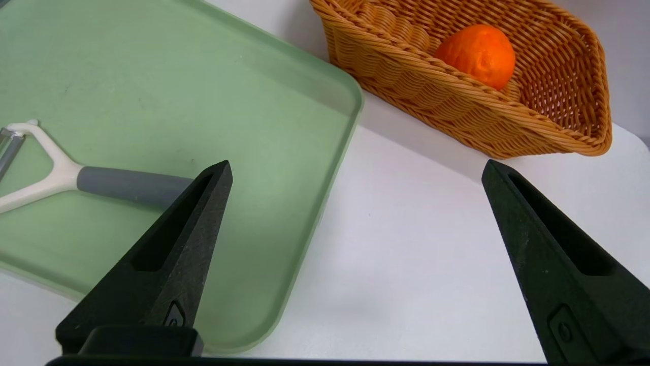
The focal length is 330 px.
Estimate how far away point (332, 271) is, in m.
0.257
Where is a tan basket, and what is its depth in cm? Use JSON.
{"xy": [542, 117], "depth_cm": 26.8}
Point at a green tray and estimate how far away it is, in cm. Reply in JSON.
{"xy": [165, 90], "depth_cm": 27.9}
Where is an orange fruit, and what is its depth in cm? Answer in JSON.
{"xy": [477, 51], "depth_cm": 29.6}
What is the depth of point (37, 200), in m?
0.217
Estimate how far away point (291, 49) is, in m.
0.328
